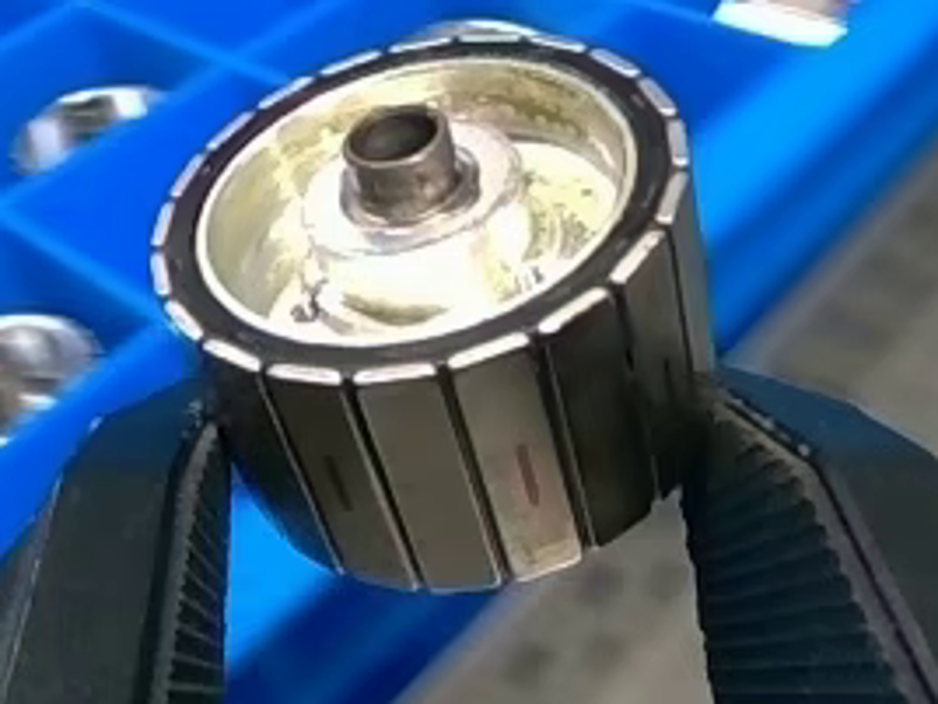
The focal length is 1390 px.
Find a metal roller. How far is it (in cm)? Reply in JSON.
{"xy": [428, 267], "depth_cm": 8.6}
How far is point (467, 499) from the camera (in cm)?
8.6
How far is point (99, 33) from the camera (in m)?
0.296
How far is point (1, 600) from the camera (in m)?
0.072
